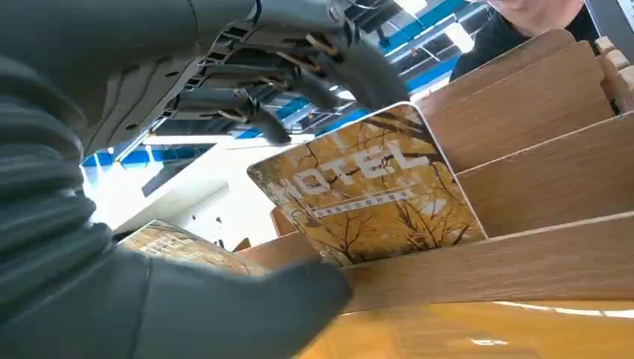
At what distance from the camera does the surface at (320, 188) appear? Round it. 8cm
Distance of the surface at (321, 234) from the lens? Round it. 10cm
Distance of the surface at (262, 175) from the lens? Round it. 9cm
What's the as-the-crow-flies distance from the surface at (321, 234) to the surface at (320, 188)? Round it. 2cm
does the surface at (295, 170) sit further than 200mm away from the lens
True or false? false
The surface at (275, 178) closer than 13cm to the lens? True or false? true
